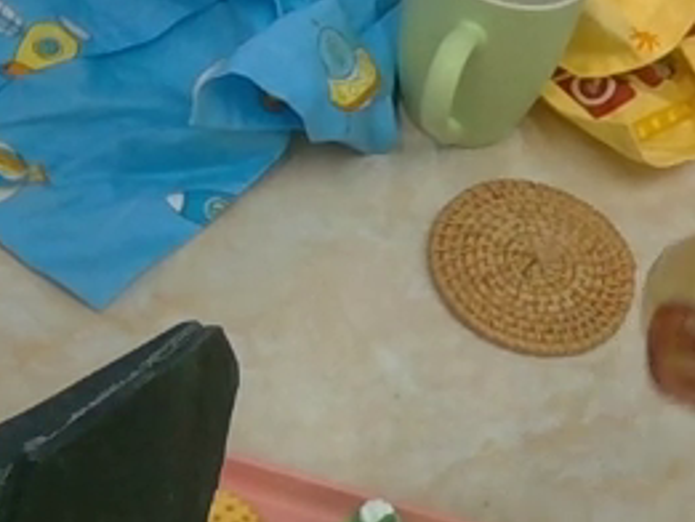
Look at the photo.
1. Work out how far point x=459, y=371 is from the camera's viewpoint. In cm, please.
48.8 cm.
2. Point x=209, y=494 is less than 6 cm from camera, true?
No.
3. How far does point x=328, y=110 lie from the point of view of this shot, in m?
0.501 m.
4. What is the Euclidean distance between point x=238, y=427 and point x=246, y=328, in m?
0.046 m.
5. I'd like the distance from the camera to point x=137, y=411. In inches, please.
4.9 in.
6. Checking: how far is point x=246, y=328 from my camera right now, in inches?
19.1 in.
